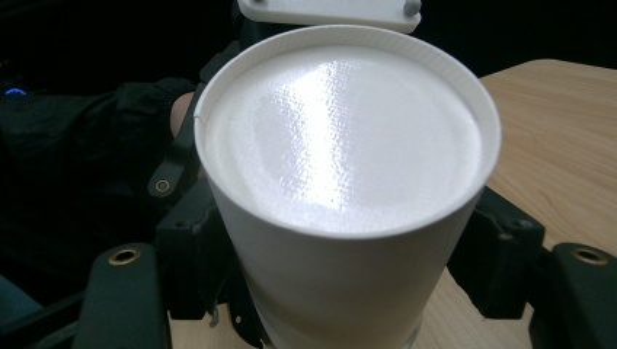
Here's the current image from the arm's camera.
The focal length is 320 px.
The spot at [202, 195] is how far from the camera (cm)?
Around 7.7 centimeters

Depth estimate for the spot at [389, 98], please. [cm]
Around 6.7 centimeters

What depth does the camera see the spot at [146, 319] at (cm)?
Around 5.0 centimeters

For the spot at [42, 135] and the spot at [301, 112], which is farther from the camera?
The spot at [42, 135]

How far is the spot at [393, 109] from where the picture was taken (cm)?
Around 6.6 centimeters

